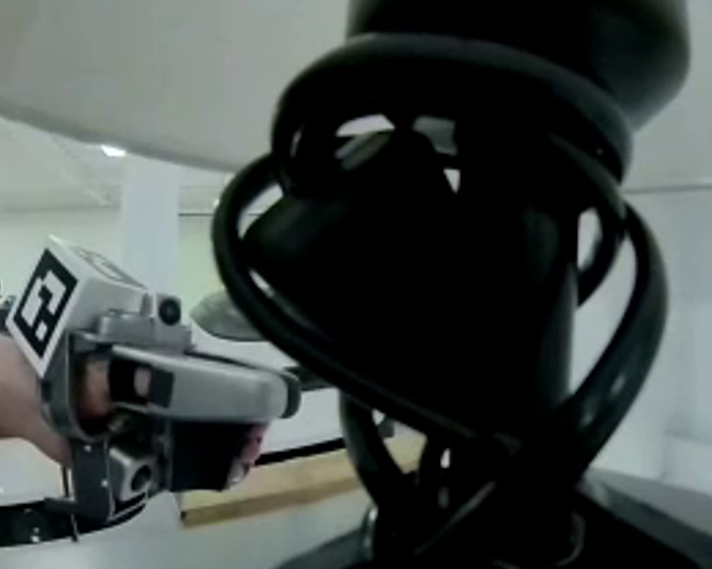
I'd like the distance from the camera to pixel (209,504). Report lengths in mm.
Approx. 820 millimetres.
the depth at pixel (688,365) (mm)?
Approx. 440 millimetres.
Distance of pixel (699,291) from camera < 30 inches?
Yes.
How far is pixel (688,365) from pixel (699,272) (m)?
Approx. 0.139 metres.
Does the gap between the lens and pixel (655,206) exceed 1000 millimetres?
No.
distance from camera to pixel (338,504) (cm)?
Approx. 61.2 centimetres.
